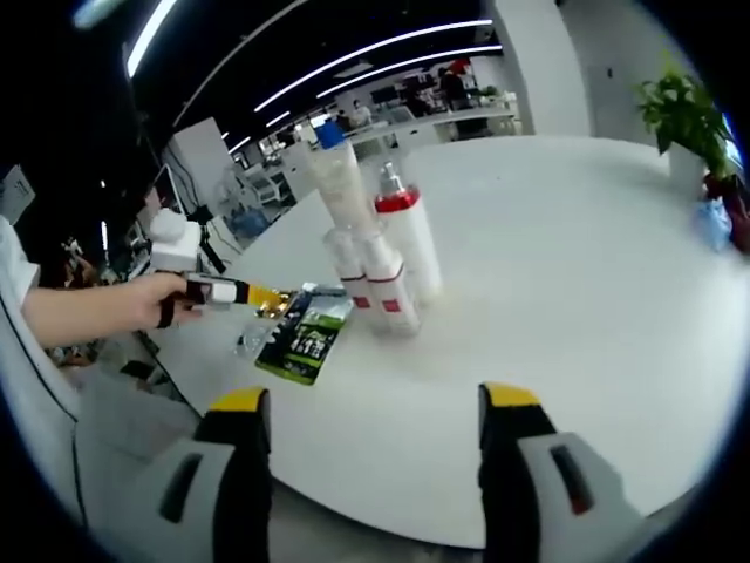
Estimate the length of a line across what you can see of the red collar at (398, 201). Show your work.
True size ≈ 4.3 cm
Edges: (375, 209), (420, 194)
Size in pixels = √((420 - 375)² + (209 - 194)²) = 47 px
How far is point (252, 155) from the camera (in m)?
4.535
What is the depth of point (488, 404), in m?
0.076
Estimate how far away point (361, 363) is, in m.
0.242
